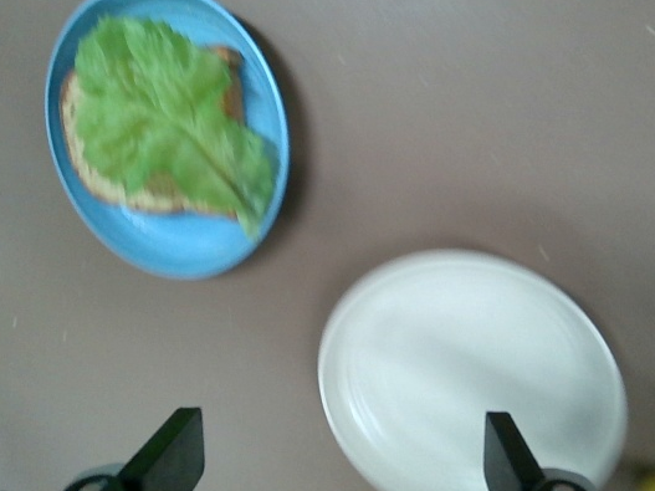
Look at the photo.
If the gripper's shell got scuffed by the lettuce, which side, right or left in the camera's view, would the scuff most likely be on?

Left

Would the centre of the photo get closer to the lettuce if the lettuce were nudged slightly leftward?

No

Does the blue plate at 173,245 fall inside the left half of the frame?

Yes

